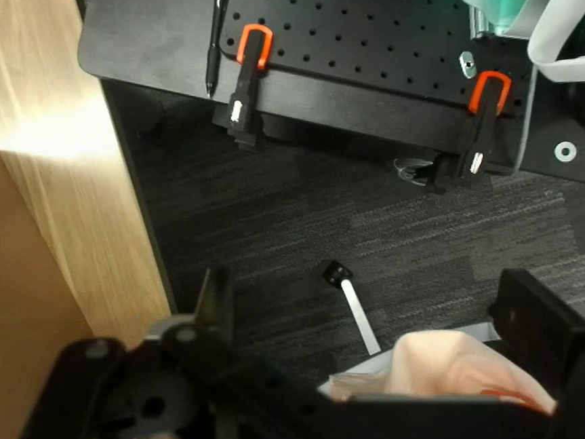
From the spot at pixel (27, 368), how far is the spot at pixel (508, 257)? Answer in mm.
roughly 1207 mm
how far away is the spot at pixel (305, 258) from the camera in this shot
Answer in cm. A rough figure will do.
135 cm or so.
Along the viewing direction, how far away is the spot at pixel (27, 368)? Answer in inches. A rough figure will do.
18 in, roughly.
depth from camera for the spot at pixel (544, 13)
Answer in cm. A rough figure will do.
About 38 cm.
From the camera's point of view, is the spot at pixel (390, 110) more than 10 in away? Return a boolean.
True
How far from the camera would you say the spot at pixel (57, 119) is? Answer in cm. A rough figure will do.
59 cm.
